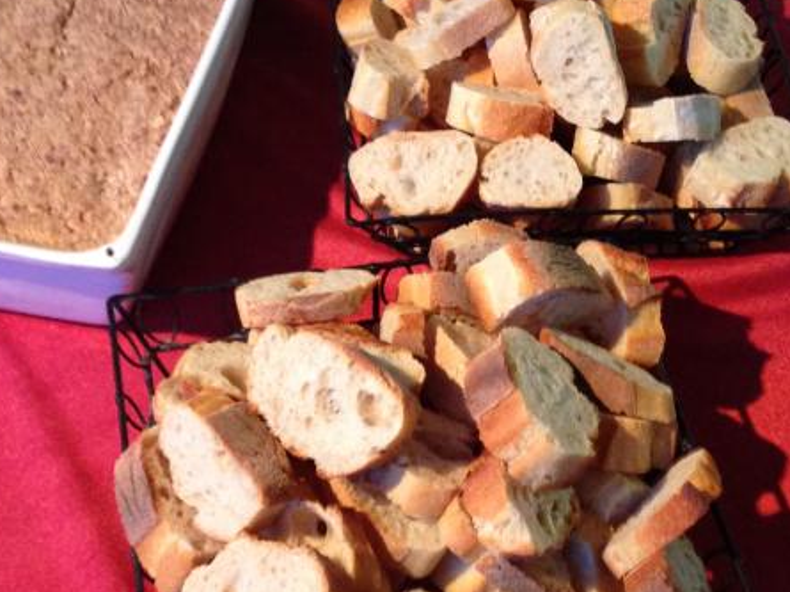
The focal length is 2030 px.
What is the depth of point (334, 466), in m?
0.782
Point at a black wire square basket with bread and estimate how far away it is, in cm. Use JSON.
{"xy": [421, 525], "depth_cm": 79.4}
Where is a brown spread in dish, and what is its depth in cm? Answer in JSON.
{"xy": [39, 73], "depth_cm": 92.5}
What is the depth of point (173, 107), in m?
0.910
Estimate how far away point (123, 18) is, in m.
0.954
